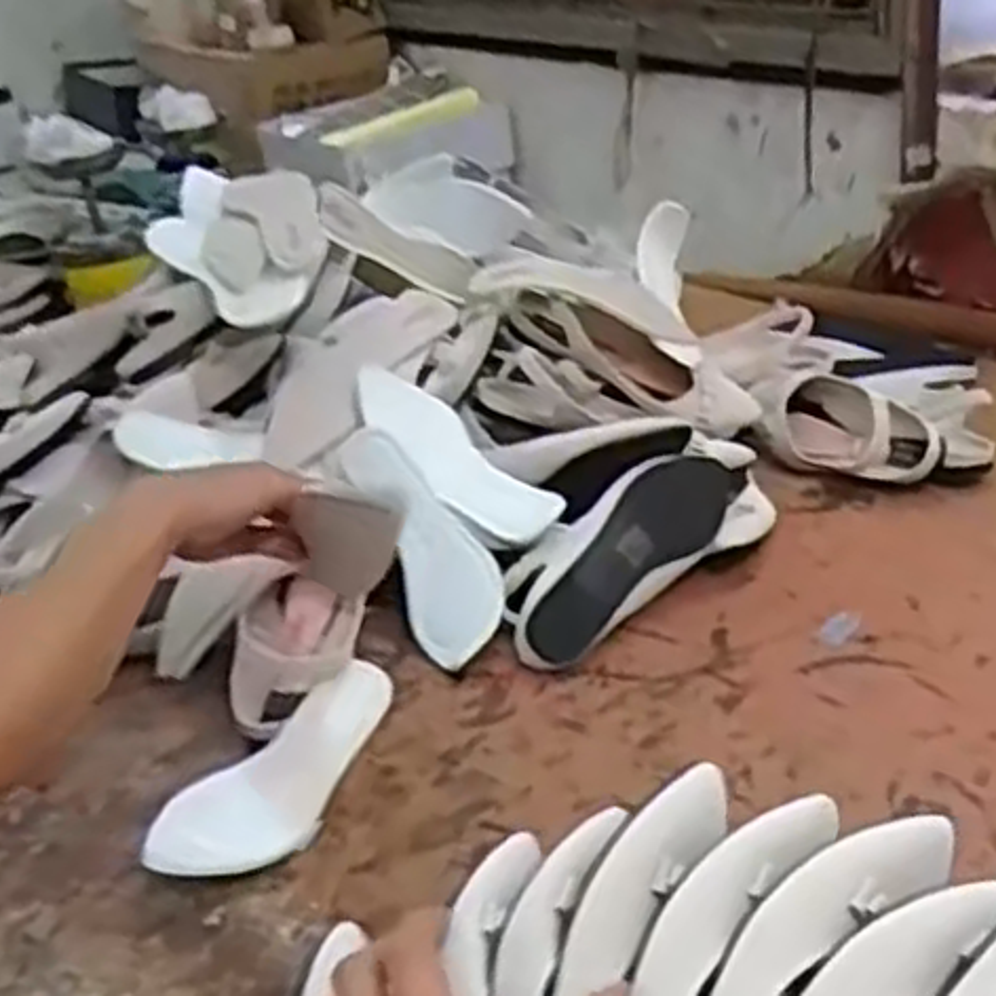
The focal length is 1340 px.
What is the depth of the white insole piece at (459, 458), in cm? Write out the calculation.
Edges: (357, 377), (546, 530)
Actual size ≈ 19.9 cm
Size in pixels = √((546 - 357)² + (530 - 377)²) = 243 px
Distance = focal length · actual size / size in pixels = 1340 · 19.9 / 243 = 109.7 cm
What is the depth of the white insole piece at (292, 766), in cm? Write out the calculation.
Edges: (147, 869), (392, 683)
Actual size ≈ 20.0 cm
Size in pixels = √((392 - 147)² + (869 - 683)²) = 308 px
Distance = focal length · actual size / size in pixels = 1340 · 20.0 / 308 = 87.0 cm
